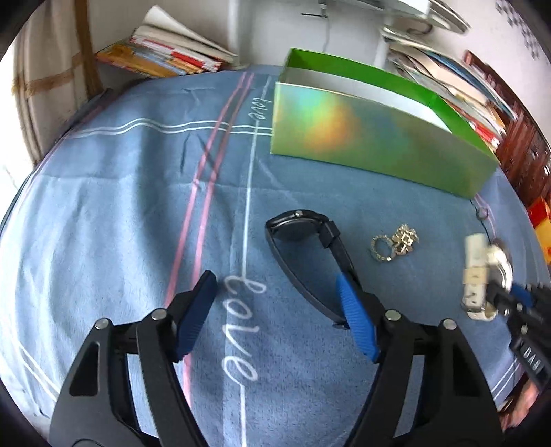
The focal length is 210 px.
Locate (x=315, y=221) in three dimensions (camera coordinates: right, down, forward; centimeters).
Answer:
(2.4, 0.2, 12.5)

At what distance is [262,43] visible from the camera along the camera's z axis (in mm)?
396

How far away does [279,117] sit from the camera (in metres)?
0.16

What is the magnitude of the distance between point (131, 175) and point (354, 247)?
0.669 ft

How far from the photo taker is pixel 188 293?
8.9cm

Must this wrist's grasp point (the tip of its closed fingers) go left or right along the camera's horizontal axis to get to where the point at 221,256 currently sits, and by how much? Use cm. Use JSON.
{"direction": "left", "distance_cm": 3.4}

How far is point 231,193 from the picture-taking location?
0.16 m

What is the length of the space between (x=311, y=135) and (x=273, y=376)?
0.589 feet

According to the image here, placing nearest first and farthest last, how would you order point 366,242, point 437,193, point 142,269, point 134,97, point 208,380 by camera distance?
point 208,380 < point 142,269 < point 366,242 < point 437,193 < point 134,97

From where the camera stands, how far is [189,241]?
13.6cm

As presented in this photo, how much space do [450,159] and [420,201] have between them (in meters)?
0.06

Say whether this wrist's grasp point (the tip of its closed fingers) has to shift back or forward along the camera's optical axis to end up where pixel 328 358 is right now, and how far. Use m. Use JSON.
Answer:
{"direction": "back", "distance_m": 0.030}

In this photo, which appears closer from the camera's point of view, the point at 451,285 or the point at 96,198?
the point at 451,285

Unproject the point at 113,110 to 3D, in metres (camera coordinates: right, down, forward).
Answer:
(-0.289, -0.193, 0.260)

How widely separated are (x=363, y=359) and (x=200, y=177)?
0.598 feet

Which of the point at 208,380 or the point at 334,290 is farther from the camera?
the point at 334,290

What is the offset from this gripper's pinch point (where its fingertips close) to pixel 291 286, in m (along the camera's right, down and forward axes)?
(0.010, 0.007, -0.005)

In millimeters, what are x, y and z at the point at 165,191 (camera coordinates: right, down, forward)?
(-92, -23, 160)

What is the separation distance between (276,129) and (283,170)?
0.122 ft

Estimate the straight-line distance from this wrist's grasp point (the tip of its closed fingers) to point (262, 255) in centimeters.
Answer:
1.4

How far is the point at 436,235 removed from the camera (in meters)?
0.16

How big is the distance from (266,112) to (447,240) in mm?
254

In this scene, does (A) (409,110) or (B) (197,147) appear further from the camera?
(A) (409,110)

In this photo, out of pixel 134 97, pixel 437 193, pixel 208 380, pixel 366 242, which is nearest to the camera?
pixel 208 380

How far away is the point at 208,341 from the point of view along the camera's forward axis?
0.330 feet

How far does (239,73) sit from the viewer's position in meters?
0.32

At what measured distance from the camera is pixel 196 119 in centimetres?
22.7
